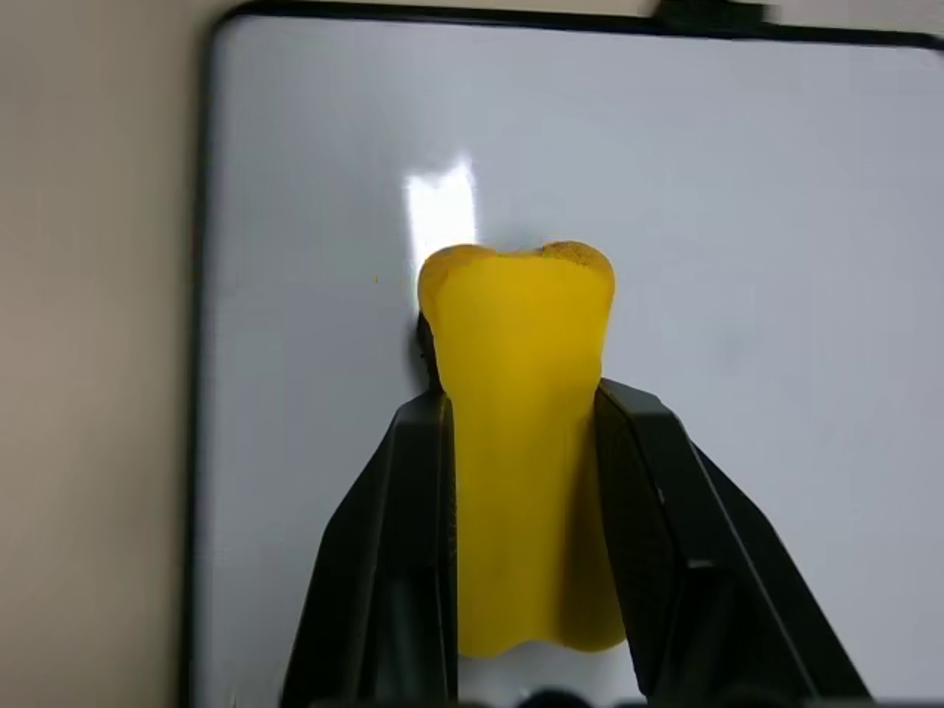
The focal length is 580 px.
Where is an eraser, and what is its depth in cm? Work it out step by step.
Pixel: (519, 443)
Edges: (515, 252), (530, 641)
Apparent size = sqrt((530 - 515)^2 + (641 - 252)^2) = 389 px
True size: about 6.2 cm
Distance = focal length * true size / apparent size = 580 * 6.2 / 389 = 9.2 cm
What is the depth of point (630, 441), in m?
0.078
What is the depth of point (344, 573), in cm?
6.2
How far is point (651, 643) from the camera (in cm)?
7.0
